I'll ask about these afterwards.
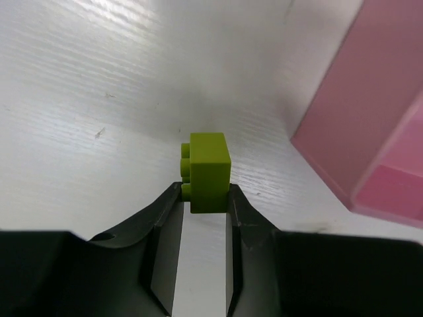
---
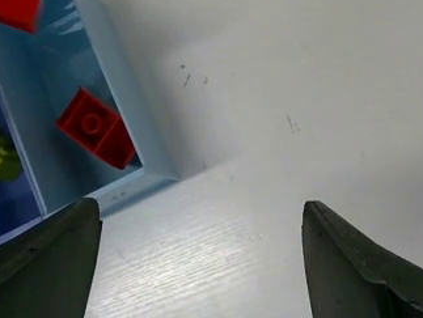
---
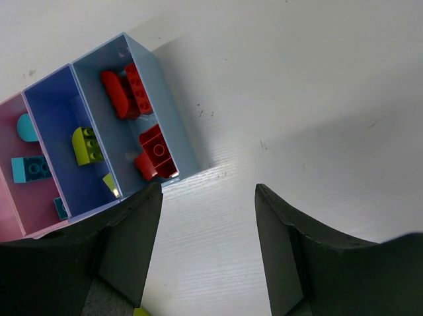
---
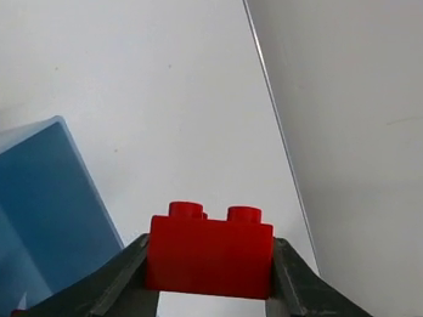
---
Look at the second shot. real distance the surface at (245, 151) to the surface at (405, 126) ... 4.4 inches
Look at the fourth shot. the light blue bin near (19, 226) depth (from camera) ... 9.6 inches
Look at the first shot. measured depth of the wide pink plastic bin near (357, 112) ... 4.8 inches
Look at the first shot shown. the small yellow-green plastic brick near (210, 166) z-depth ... 4.9 inches
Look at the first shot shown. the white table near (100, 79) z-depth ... 5.9 inches
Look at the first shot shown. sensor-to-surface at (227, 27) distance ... 5.7 inches
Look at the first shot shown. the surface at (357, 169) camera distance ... 4.5 inches
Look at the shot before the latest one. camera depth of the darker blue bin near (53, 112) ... 13.0 inches
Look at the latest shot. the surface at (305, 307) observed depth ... 3.4 inches
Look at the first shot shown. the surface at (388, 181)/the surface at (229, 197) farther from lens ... the surface at (388, 181)
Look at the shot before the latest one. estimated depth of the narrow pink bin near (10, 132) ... 13.5 inches
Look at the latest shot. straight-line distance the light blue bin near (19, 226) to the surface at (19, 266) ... 0.8 inches
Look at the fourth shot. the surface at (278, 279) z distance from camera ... 4.1 inches
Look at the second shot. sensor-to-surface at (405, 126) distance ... 13.8 inches
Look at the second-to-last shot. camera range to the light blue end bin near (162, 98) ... 11.8 inches
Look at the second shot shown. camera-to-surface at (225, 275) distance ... 14.4 inches
